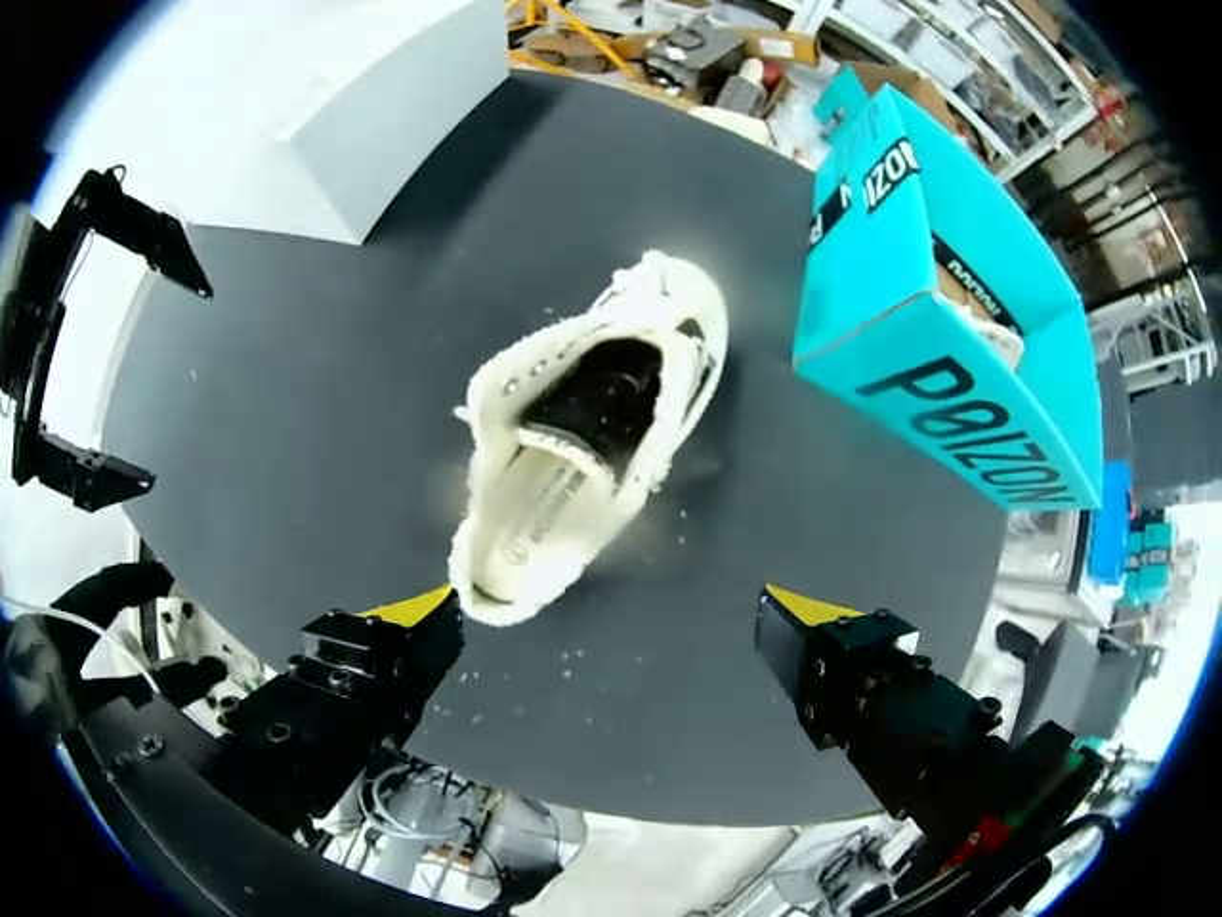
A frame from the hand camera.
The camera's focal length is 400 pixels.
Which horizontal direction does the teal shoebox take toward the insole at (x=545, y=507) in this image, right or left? Left.
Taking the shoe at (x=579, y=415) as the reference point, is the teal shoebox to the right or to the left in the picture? Right.
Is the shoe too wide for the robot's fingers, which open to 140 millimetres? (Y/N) N.
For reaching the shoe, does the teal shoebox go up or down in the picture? Down.
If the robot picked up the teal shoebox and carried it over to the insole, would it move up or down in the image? Down.
